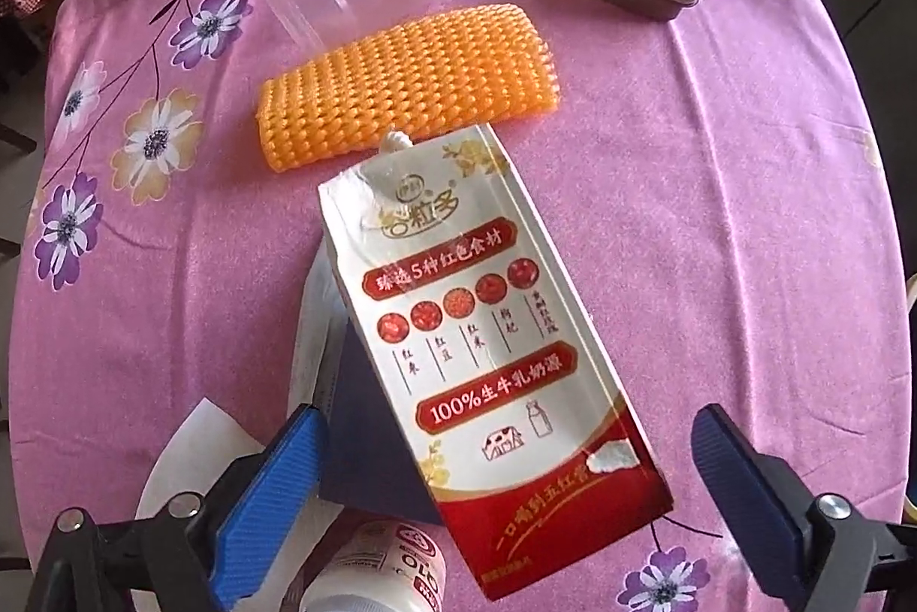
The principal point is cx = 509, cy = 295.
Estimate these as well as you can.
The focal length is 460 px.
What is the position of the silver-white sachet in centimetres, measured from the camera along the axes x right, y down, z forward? (-7.5, 1.9, 16.7)
